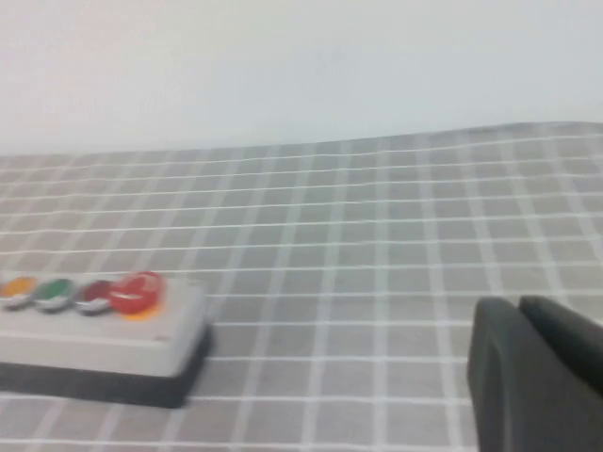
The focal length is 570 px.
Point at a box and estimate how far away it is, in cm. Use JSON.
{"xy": [104, 344], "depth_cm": 37.2}
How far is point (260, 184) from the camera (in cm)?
62.3
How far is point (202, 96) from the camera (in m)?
0.666
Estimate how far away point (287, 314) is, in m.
0.449
